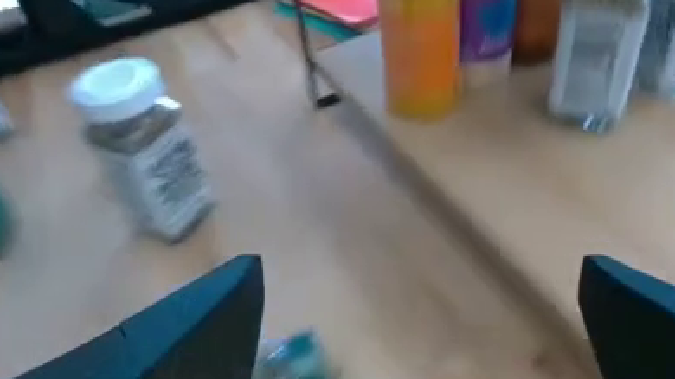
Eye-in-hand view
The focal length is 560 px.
Query: Width across the pale-lidded spice jar seen at 137,134, please. In centimetres, please.
Result: My estimate is 5.0 cm.
Query: how long is the thing, the pale-lidded spice jar seen at 137,134
In centimetres, please.
Result: Maybe 10.9 cm.
Query: Depth reading at the pale-lidded spice jar seen at 137,134? In centimetres, please.
Result: 29.8 cm.
